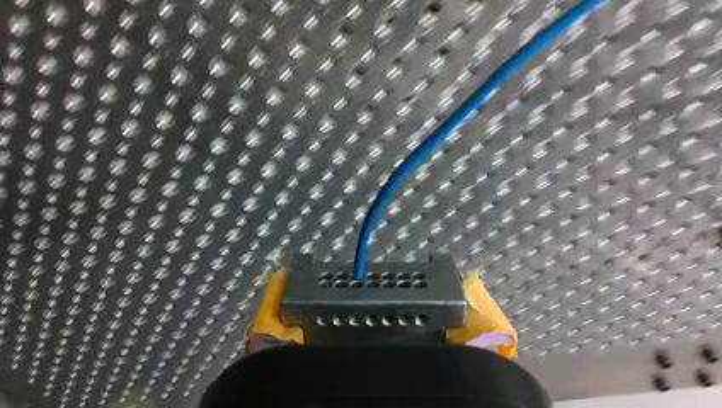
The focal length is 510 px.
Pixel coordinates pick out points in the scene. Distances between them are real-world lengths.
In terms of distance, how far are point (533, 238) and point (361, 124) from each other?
12.2cm

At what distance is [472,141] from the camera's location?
0.258m

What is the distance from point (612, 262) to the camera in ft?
1.003

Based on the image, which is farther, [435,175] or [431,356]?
[435,175]

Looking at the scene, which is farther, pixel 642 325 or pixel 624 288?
pixel 642 325

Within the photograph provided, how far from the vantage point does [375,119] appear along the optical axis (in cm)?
25.3

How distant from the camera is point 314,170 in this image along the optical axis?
0.899 ft

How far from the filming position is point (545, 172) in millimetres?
268

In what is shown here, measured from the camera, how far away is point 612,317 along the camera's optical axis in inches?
13.24

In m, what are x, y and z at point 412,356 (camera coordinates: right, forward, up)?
(0.008, 0.085, -0.023)

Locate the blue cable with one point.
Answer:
[438, 136]

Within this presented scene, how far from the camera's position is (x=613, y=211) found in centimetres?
28.1

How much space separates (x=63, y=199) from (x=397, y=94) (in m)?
0.201

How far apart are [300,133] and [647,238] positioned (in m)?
0.203

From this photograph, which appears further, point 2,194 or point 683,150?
point 2,194

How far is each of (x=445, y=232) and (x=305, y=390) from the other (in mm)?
224

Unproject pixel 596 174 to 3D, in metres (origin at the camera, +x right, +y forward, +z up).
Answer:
(0.121, 0.267, 0.023)

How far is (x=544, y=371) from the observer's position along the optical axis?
0.378 metres
